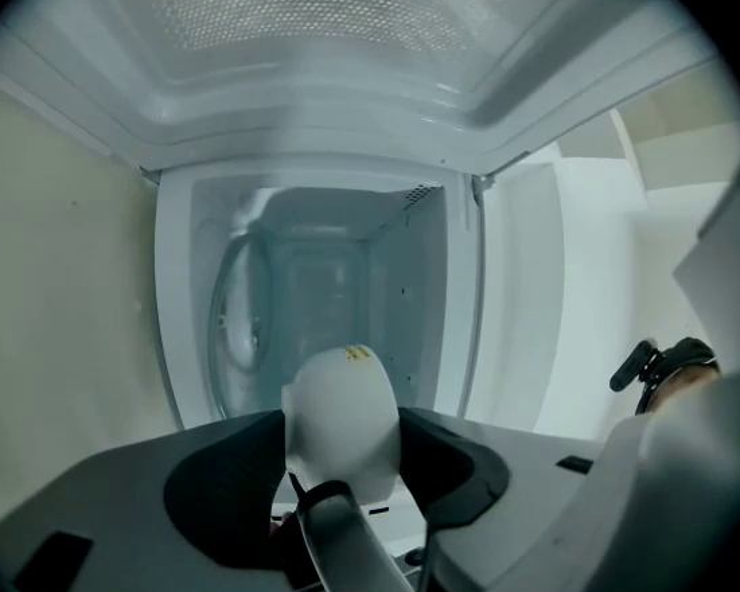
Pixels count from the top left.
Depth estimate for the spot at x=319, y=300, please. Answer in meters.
Approximately 0.360 m.

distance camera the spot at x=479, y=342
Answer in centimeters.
14.8 cm.

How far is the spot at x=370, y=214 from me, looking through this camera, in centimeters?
Around 23.4 cm.

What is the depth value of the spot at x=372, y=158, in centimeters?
Approximately 11.1 cm.

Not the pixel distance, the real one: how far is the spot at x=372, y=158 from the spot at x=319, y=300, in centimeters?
Close to 28.2 cm.

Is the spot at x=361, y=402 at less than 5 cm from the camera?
No

